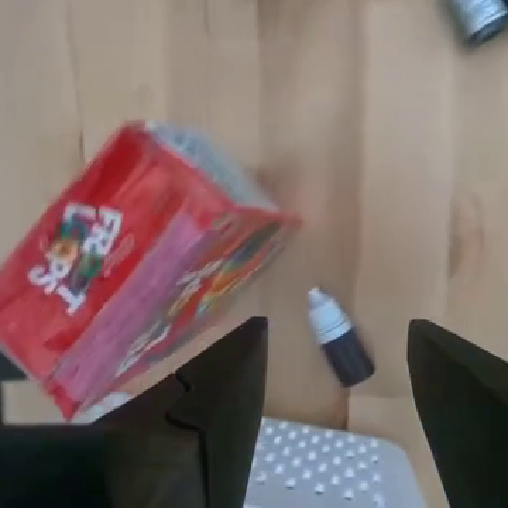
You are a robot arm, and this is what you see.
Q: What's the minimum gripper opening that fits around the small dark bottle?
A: 0.7 inches.
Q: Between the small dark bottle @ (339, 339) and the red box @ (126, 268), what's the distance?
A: 4.8 inches.
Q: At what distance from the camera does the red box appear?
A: 4.5 inches.
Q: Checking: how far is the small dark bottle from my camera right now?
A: 8.4 inches.
